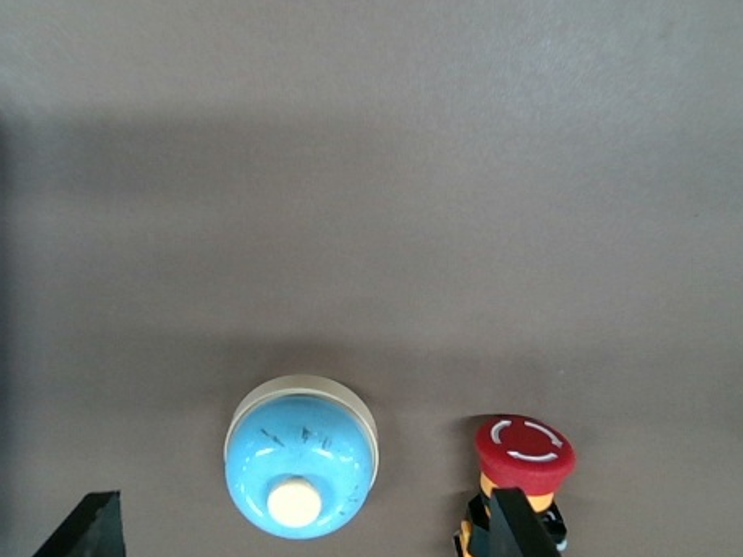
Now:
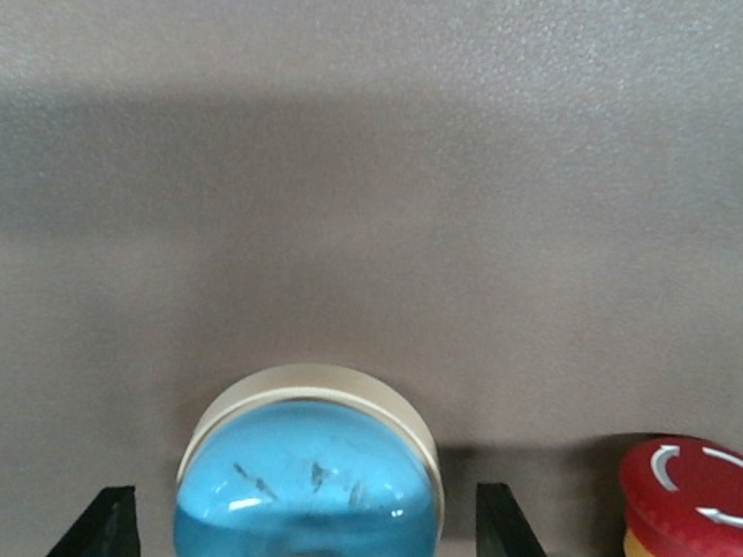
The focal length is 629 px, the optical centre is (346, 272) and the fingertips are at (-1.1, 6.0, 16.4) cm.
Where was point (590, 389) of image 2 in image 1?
[462, 388]
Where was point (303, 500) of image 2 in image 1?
[298, 448]
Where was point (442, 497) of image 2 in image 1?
[377, 453]
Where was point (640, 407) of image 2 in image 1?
[491, 399]
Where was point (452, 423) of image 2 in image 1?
[383, 409]
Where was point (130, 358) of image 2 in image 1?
[198, 368]
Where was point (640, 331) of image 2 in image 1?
[488, 354]
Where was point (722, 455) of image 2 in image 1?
[533, 425]
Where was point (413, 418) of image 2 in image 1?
[362, 408]
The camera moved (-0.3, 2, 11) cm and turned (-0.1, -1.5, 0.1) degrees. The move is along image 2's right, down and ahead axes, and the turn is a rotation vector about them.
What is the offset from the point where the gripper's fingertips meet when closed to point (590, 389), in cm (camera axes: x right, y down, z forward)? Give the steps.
Same point in image 1: (462, 388)
Lens distortion: small
Without the rotation = (462, 388) rotated by (0.1, 1.5, -0.1) degrees = (479, 387)
Shift in x = 479 - 590 = -111 px
Pixels from centre = 479 - 346 = 133 px
Depth = (focal length * move right - pixels from centre * move ahead) / shift = (629 * (-0.3) - 133 * 11) / (-111) = (-188.7 - 1463) / (-111) = -1651.7 / (-111) = 14.9 cm
Right of the camera = (x - centre x) * depth / focal length = (590 - 346) * 14.9 / 629 = 5.8 cm
Down from the camera = (y - centre y) * depth / focal length = (389 - 272) * 14.9 / 629 = 2.8 cm
From the fingertips = (right, down, depth) - fingertips = (5.8, 2.8, 14.9) - (-1.1, 6.0, 16.4) = (6.9, -3.2, -1.5) cm
If I closed now, would that point be between the fingertips? no
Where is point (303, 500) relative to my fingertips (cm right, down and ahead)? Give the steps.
Same point in image 1: (298, 448)
Lens distortion: small
Without the rotation = (298, 448) rotated by (0.1, 1.5, -0.1) degrees = (315, 447)
Shift in y = 447 - 500 = -53 px
Pixels from centre = 447 - 272 = 175 px
Depth = (focal length * move down - pixels from centre * move ahead) / shift = (629 * 2 - 175 * 11) / (-53) = (1258 - 1925) / (-53) = -667 / (-53) = 12.6 cm
Right of the camera = (x - centre x) * depth / focal length = (303 - 346) * 12.6 / 629 = -0.9 cm
Down from the camera = (y - centre y) * depth / focal length = (500 - 272) * 12.6 / 629 = 4.6 cm
From the fingertips = (right, down, depth) - fingertips = (-0.9, 4.6, 12.6) - (-1.1, 6.0, 16.4) = (0.2, -1.4, -3.8) cm
If I closed now, would that point be between the fingertips? no
